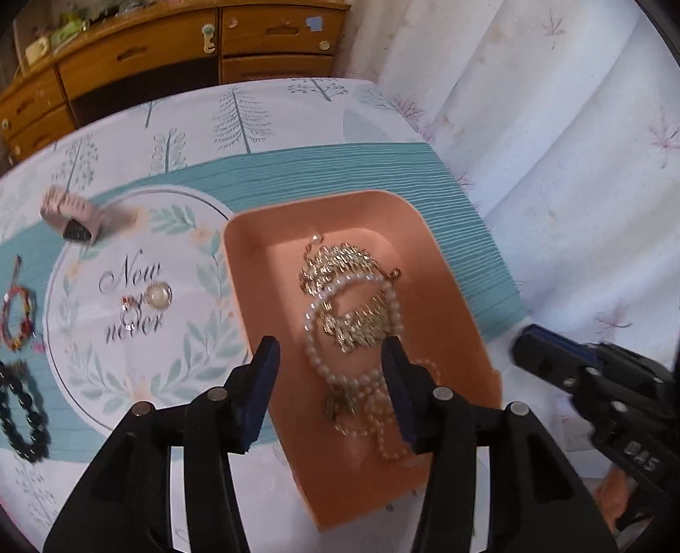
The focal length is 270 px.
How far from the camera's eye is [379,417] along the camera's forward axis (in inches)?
6.10

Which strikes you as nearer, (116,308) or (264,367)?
(264,367)

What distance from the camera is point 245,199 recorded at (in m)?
0.20

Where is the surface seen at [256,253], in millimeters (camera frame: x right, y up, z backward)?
(-57, 15, -175)

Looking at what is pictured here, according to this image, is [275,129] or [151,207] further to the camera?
[275,129]

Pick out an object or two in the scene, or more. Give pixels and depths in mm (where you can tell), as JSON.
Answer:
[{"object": "pearl earring", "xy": [157, 295], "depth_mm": 155}, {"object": "red bracelet", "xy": [19, 318]}, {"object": "pink watch", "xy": [74, 213]}, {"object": "pink tray", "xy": [452, 292], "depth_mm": 162}, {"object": "ring", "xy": [130, 310]}, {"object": "gold necklace", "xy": [340, 259]}]

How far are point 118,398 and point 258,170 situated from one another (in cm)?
21.4

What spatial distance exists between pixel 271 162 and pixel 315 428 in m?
0.21

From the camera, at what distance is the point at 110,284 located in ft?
0.48

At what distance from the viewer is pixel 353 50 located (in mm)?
523

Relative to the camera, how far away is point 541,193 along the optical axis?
25.8 cm

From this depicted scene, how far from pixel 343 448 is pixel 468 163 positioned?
1.546ft

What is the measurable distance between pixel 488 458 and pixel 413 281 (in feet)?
0.55

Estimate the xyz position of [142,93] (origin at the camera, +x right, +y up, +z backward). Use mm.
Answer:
(-554, 514, -467)

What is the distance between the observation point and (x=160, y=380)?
13.5 cm

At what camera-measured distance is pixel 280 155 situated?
0.749ft

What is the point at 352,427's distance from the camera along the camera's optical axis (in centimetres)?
14.9

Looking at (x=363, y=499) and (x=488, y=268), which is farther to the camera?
(x=488, y=268)
